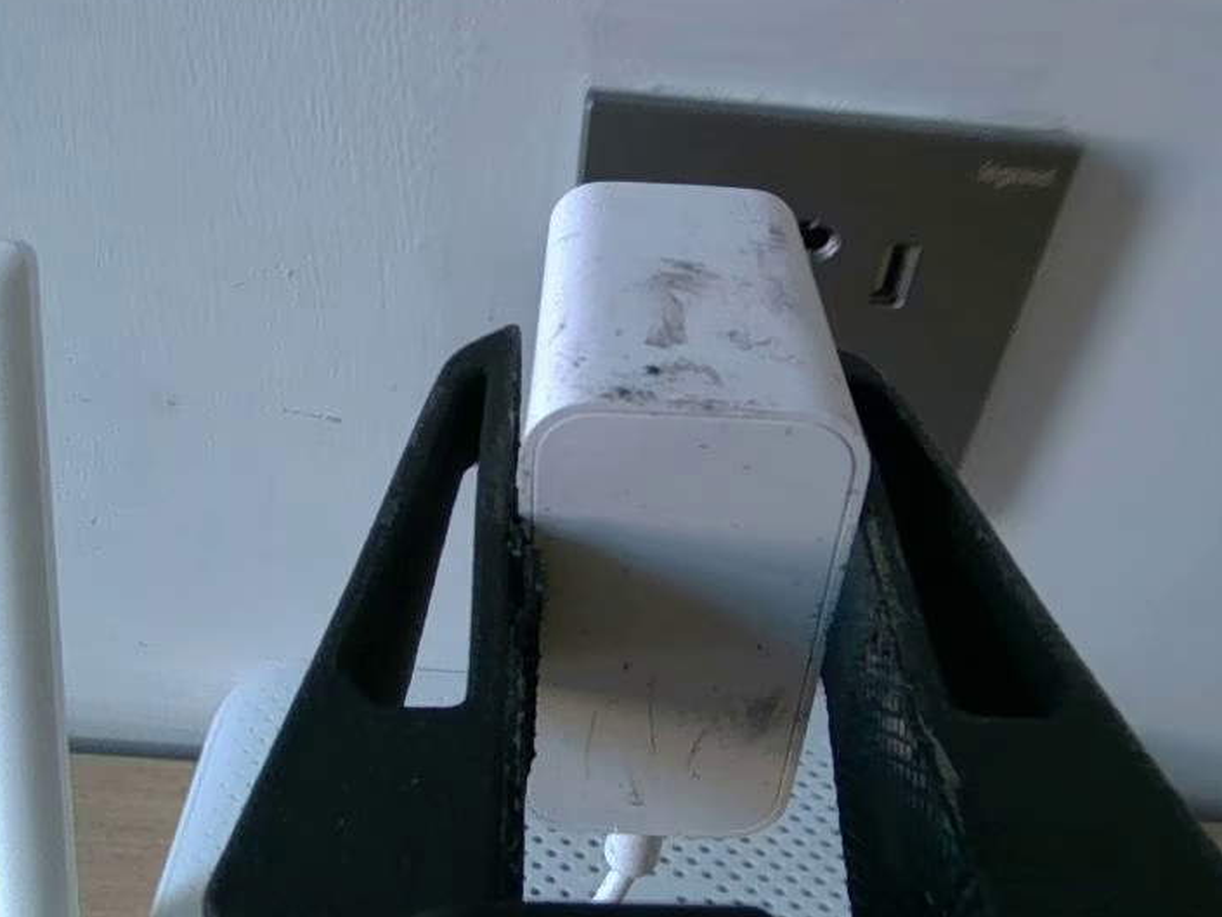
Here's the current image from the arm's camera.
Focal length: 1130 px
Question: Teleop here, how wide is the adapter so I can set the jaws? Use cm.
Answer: 2.8 centimetres.

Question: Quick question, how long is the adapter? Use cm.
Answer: 7.0 centimetres.

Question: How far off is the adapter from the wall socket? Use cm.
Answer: 13.2 centimetres.

